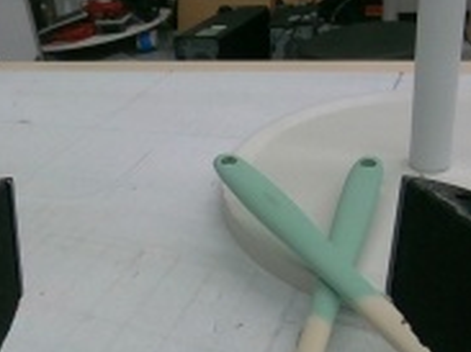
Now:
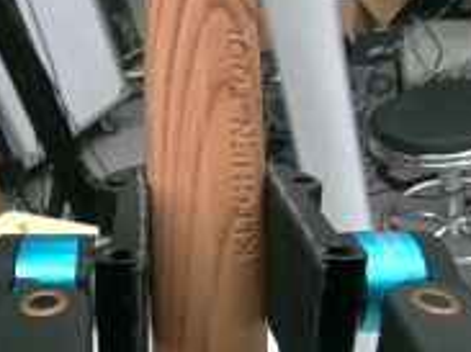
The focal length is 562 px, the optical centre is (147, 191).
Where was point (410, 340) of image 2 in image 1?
on the gripper
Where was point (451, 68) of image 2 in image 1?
hidden
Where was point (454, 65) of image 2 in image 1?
hidden
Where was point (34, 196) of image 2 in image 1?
out of view
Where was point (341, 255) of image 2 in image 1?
on the gripper
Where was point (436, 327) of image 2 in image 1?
on the gripper
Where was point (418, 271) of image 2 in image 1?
on the gripper
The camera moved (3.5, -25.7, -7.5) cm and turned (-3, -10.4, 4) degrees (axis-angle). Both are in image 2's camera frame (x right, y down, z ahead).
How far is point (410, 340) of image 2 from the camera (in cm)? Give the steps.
In image 1: it moves with the camera, so can't triangulate
Depth: about 6.1 cm
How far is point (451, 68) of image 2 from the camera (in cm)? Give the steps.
In image 1: hidden, so can't triangulate
Depth: about 207.2 cm
